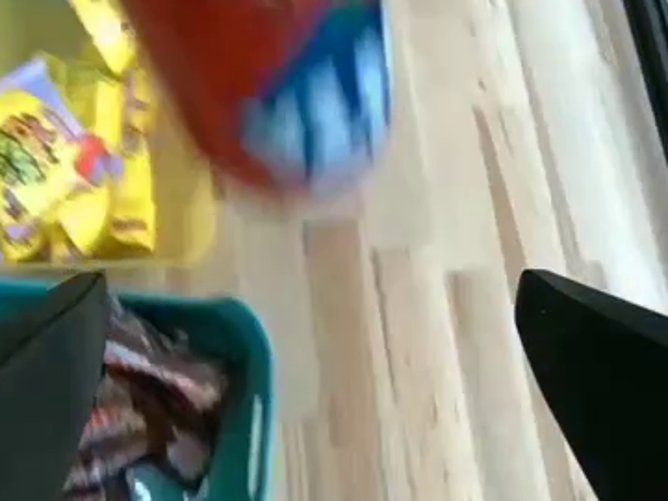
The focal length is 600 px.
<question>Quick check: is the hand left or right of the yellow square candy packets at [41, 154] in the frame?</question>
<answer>right</answer>
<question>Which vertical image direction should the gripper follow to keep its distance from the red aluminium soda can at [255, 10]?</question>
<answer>down</answer>
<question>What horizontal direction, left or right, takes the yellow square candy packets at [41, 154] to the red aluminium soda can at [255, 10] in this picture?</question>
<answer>right</answer>
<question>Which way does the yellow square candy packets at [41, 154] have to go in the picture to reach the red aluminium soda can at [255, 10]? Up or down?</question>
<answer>up</answer>
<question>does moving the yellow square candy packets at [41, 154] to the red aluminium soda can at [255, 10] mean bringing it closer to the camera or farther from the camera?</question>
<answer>closer</answer>
